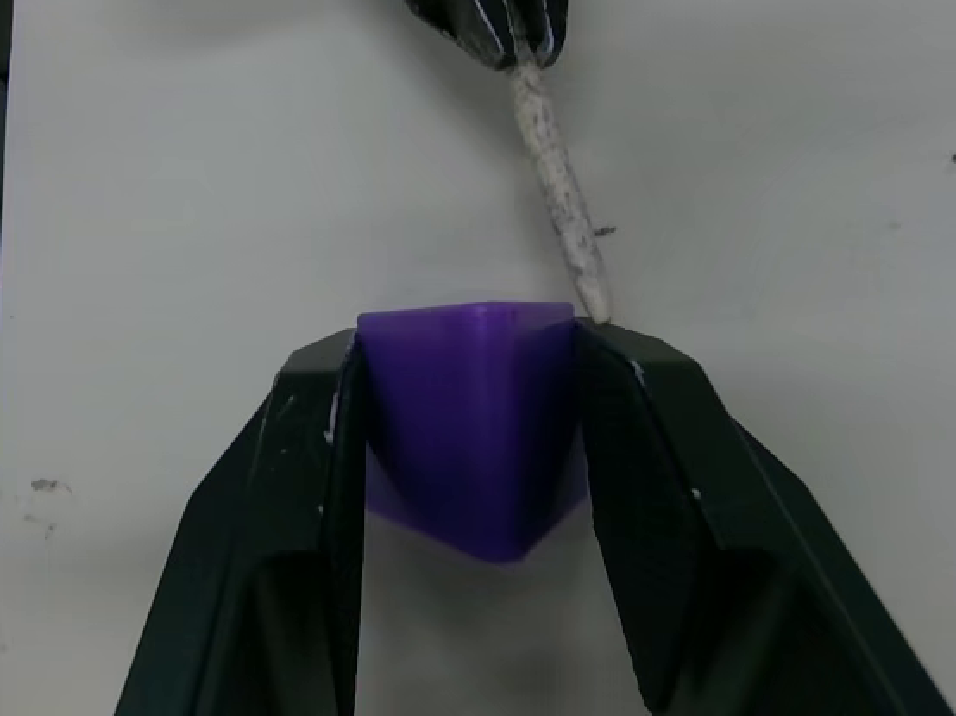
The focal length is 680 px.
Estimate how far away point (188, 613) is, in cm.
5.6
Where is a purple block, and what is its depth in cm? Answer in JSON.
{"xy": [475, 464], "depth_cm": 7.9}
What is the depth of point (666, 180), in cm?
11.1
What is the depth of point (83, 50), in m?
0.135
